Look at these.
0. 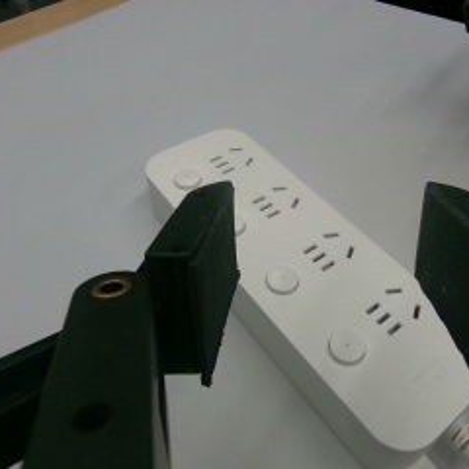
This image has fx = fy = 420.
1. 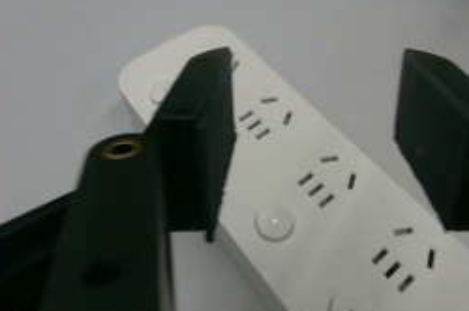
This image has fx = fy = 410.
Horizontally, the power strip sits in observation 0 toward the right.
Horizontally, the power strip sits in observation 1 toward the right.
